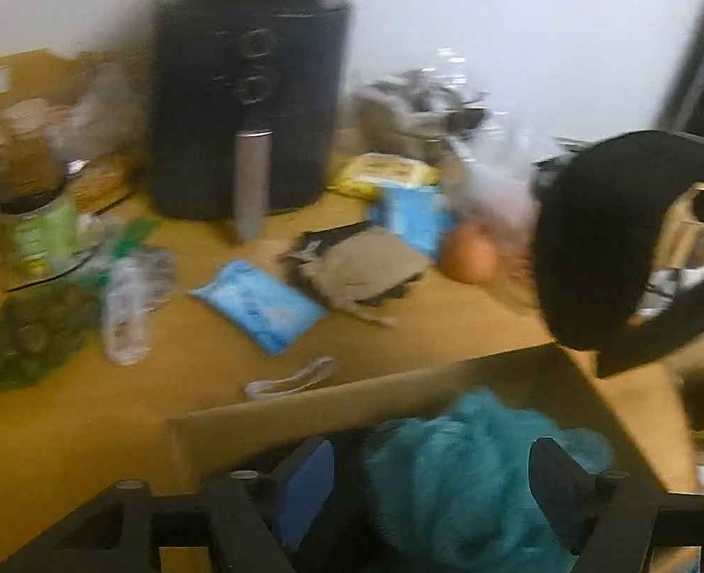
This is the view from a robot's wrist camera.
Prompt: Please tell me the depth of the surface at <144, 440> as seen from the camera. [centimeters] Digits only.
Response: 39.8

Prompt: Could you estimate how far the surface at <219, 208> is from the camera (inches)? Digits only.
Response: 24.1

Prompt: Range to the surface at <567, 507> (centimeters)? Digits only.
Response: 9.0

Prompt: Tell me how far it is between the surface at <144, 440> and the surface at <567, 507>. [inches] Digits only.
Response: 15.1

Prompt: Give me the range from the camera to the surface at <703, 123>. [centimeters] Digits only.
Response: 106.2

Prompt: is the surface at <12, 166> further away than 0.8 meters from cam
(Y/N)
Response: N

